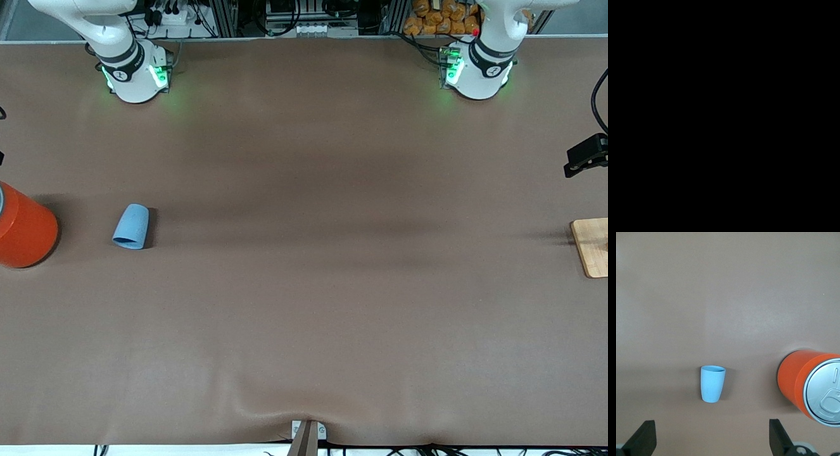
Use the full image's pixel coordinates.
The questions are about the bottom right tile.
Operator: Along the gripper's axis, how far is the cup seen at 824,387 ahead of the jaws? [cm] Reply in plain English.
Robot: Ignoring sideways offset, the cup seen at 824,387 is ahead of the fingertips along the gripper's pointing direction by 27.6 cm.
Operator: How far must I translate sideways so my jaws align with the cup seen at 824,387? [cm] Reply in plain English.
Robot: Lining my fingers up with the cup seen at 824,387 takes a sideways move of 24.3 cm to the right.
